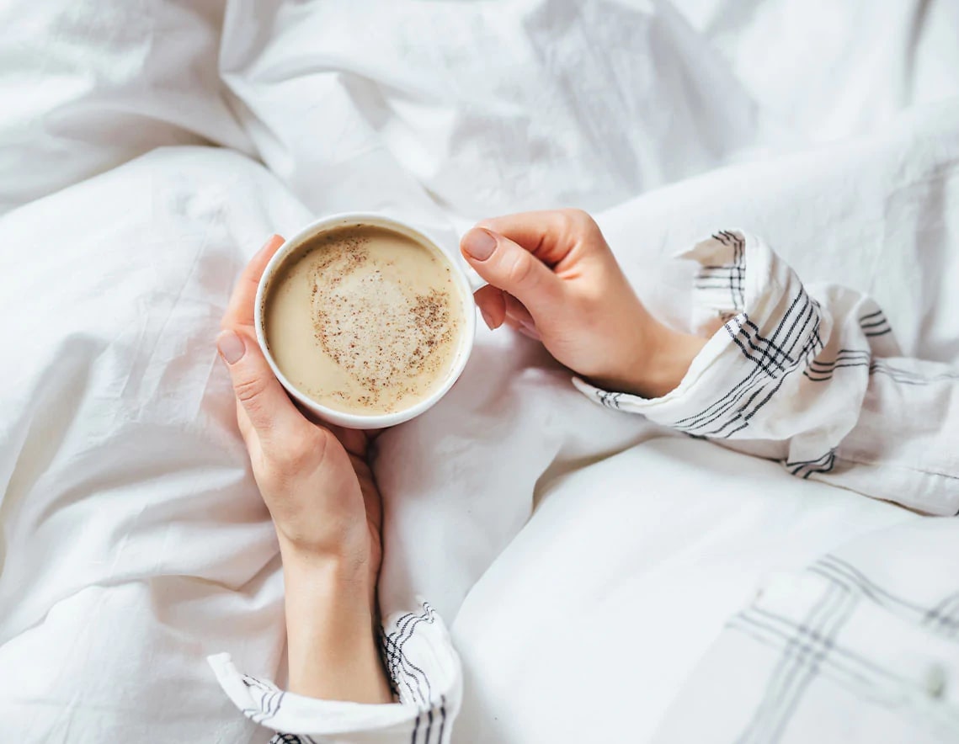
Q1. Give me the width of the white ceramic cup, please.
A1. 10.0 cm

